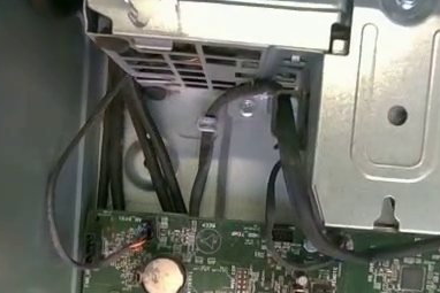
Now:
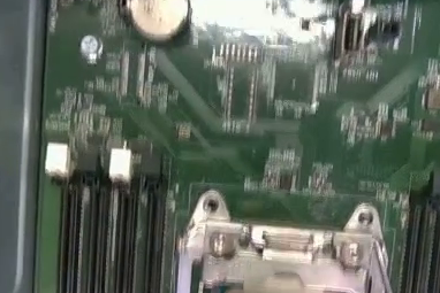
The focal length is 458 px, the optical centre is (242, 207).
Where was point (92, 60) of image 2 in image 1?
out of view
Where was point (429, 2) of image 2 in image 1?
[355, 268]
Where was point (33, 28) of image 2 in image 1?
[74, 291]
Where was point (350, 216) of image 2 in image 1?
out of view
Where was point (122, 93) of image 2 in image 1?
out of view
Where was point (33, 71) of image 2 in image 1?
out of view
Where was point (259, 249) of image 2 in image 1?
out of view
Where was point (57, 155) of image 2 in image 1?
out of view
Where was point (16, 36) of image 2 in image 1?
out of view
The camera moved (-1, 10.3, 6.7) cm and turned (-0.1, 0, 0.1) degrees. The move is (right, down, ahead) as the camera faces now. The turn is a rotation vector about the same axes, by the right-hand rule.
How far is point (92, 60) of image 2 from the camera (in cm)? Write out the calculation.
In image 1: out of view, so can't triangulate
Depth ≈ 16.3 cm
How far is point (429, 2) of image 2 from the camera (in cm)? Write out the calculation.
In image 1: (355, 268)
Lens distortion: small
Without the rotation = (355, 268) rotated by (0.1, 0, -0.1) degrees = (355, 267)
Shift in y = 267 - 2 = 265 px
Pixels from centre = 267 - 207 = 60 px
Depth = (focal length × move down - pixels from centre × move ahead) / shift = (458 × 10.3 - 60 × 6.7) / 265 = (4717.4 - 402) / 265 = 4315.4 / 265 = 16.3 cm
